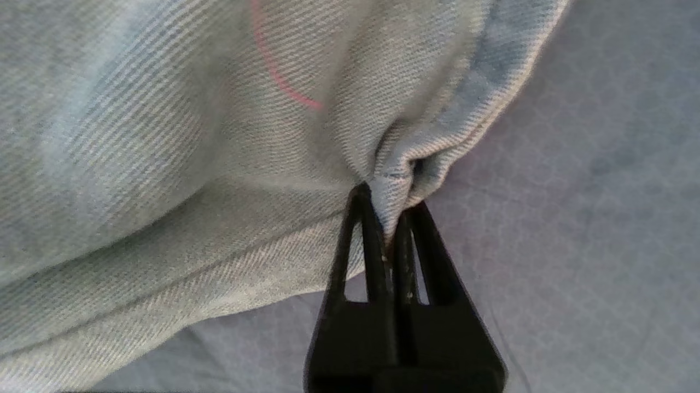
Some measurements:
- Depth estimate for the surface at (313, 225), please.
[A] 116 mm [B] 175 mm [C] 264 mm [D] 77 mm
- A
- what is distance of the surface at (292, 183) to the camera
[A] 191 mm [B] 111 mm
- B
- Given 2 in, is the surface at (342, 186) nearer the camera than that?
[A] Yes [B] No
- B
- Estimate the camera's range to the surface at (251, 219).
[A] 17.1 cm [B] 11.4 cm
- B
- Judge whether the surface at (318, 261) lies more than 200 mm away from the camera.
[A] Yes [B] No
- B
